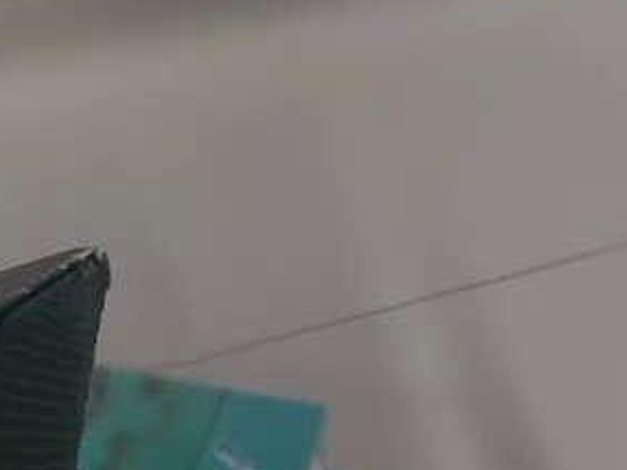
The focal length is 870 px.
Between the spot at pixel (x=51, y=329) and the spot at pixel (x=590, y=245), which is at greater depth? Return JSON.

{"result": "spot at pixel (x=590, y=245)"}

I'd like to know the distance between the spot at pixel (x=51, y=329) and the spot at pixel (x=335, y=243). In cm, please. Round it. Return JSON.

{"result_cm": 21}

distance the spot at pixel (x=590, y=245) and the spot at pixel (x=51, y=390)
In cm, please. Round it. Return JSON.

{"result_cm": 22}

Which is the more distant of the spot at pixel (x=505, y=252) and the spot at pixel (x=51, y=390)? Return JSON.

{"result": "spot at pixel (x=505, y=252)"}

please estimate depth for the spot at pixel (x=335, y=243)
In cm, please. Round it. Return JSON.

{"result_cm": 29}

